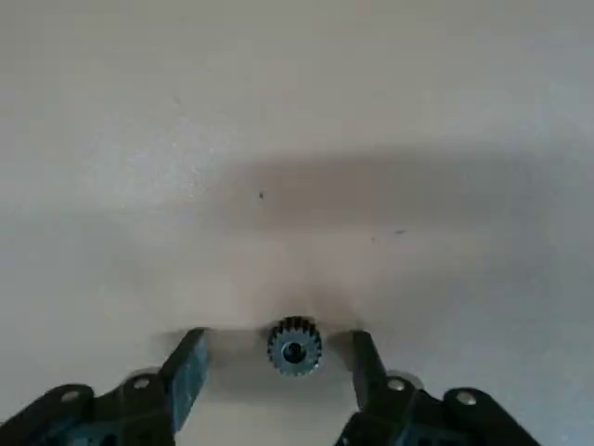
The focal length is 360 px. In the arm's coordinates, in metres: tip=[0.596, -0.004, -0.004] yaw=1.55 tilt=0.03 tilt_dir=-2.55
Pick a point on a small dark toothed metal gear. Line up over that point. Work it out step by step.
Small dark toothed metal gear: pixel (294, 347)
Where the gripper would land: (279, 345)
Error right in the image ≈ 0.007 m
Error up in the image ≈ 0.002 m
Image right, in the arm's axes = (cos(yaw), sin(yaw)) = (cos(1.55), sin(1.55)) = (0.021, 1.000)
Image up, in the arm's axes = (-sin(yaw), cos(yaw)) = (-1.000, 0.021)
Move = error right × image right + error up × image up = 0.007 × (0.021, 1.000) + 0.002 × (-1.000, 0.021) = (-0.002, 0.007) m
New position = tip + move = (0.596, -0.004) + (-0.002, 0.007) = (0.594, 0.003) m
Length of the move = √((-0.002)² + 0.007²) = 0.007 m
Lined up before the move (within 0.02 m)? 0.007 < 0.02, so yes
